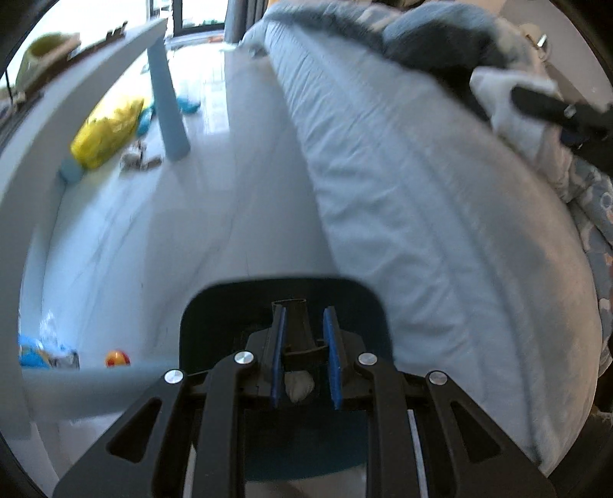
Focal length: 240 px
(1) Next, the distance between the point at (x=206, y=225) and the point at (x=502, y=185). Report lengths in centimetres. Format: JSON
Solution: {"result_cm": 58}
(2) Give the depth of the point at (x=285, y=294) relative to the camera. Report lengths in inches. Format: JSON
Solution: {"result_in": 10}
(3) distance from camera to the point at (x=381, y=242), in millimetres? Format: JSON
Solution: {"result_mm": 234}
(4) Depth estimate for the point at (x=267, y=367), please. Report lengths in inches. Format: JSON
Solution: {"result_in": 3}
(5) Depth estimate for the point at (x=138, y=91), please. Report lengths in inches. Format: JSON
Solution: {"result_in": 25}
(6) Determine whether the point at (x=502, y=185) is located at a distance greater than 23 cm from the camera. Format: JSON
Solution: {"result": false}
